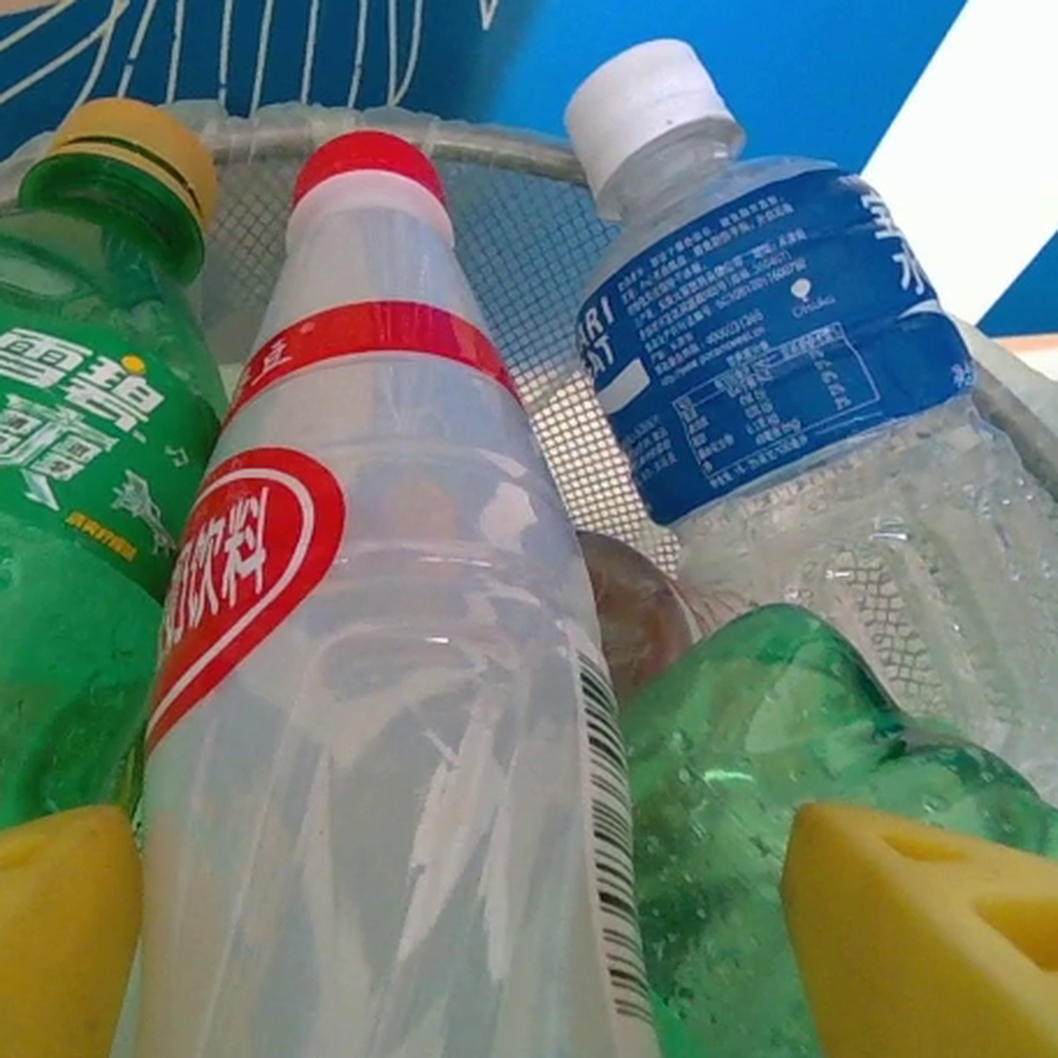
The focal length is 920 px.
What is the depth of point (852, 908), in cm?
7.9
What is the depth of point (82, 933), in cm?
8.1
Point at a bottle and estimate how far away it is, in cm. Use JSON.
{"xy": [377, 752], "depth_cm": 7.7}
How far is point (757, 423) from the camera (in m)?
0.15
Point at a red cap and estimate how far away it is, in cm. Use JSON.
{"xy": [365, 149], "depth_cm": 13.9}
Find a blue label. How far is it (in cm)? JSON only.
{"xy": [778, 328], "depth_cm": 15.1}
